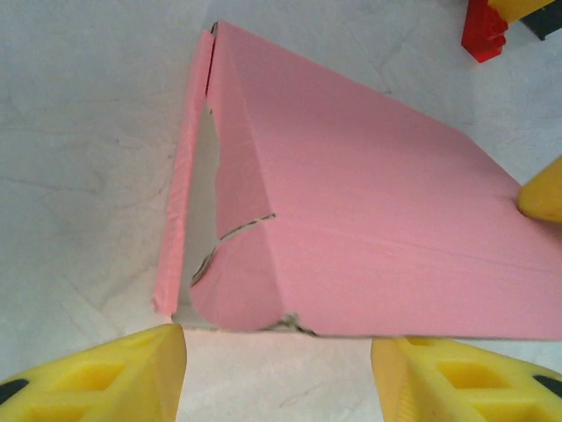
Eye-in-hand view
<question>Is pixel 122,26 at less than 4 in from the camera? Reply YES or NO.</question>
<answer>NO</answer>
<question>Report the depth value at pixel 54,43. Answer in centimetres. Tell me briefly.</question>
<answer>The range from the camera to pixel 54,43 is 15.1 cm.</answer>
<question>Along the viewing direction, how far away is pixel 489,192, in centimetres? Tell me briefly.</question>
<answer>In camera coordinates, pixel 489,192 has a depth of 18.0 cm.</answer>
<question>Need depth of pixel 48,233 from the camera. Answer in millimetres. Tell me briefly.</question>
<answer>The camera sees pixel 48,233 at a depth of 144 mm.</answer>
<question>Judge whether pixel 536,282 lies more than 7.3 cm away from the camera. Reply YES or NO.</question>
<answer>YES</answer>
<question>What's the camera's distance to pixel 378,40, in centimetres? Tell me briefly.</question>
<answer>From where the picture was taken, pixel 378,40 is about 25.5 cm away.</answer>
